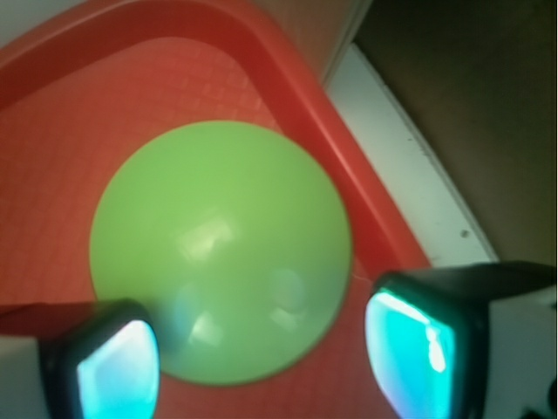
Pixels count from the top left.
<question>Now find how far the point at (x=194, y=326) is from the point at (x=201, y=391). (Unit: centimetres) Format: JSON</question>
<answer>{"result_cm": 5}</answer>
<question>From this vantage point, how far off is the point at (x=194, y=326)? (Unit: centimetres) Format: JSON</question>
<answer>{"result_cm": 7}</answer>
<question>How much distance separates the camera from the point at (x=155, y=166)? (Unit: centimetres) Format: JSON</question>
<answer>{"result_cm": 8}</answer>
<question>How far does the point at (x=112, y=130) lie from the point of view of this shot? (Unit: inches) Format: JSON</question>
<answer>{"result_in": 5}</answer>
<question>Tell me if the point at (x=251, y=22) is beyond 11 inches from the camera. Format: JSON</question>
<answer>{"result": false}</answer>
